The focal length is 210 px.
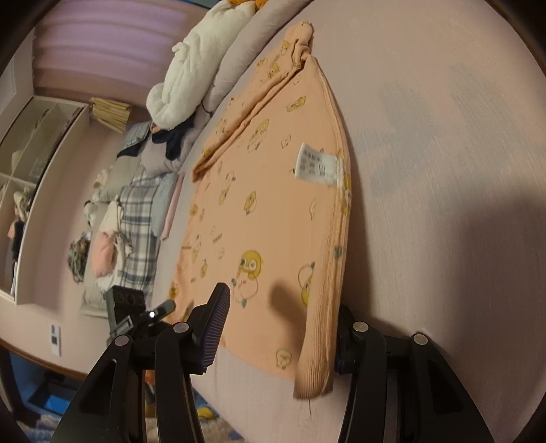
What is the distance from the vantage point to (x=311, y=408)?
0.263 feet

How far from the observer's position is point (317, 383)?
6.5cm

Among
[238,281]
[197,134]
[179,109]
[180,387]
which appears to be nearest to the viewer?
[180,387]

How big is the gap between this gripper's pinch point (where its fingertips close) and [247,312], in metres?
0.031

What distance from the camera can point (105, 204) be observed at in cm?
99.2

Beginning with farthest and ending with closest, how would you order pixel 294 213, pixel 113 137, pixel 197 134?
pixel 113 137 > pixel 197 134 > pixel 294 213

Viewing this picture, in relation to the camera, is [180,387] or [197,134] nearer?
[180,387]

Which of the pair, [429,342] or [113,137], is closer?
[429,342]

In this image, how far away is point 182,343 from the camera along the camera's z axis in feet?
0.222

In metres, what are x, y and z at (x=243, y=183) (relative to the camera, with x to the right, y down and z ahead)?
(-0.030, -0.049, 0.209)

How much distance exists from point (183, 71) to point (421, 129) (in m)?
0.595

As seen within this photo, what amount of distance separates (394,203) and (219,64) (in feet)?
1.930

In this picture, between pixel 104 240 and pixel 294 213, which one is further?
pixel 104 240

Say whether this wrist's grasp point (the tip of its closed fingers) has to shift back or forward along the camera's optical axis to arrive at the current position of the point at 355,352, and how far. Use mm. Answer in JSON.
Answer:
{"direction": "back", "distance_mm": 66}

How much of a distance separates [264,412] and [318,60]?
0.295 meters

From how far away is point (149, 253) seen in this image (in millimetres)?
764

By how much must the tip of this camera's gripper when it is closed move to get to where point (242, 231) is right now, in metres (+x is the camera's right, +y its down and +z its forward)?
(-0.028, -0.037, 0.053)

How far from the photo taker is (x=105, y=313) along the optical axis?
0.784m

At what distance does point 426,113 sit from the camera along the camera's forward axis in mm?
66

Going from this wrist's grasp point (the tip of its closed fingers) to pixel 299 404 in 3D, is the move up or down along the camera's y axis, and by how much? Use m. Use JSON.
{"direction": "down", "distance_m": 0.057}

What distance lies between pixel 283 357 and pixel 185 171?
69.8cm

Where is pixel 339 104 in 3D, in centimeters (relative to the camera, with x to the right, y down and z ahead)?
(4.4, -8.5, 11.7)

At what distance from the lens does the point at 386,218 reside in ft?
0.262

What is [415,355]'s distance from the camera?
0.050 m

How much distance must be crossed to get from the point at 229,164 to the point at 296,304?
8.75 inches

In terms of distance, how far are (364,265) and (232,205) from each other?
16.5 centimetres

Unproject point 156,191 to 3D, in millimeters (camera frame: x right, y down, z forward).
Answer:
(-532, -186, 844)
